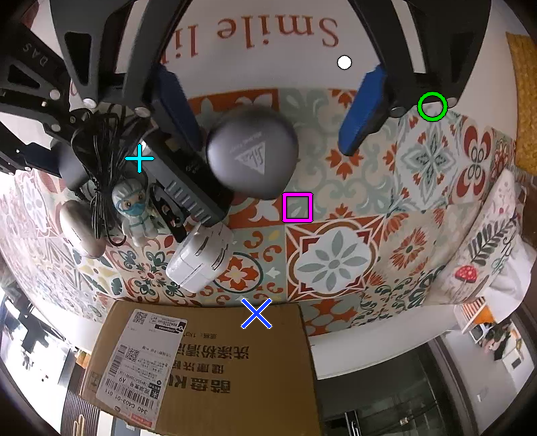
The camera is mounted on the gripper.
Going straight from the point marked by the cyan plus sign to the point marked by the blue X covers 6.7 inches.
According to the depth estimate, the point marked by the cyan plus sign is 4.1 inches from the camera.
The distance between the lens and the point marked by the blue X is 7.3 inches.
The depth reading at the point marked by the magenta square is 6.1 inches.
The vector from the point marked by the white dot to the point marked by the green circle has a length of 3.6 inches.
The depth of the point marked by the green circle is 4.7 inches.
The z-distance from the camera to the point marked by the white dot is 4.3 inches.
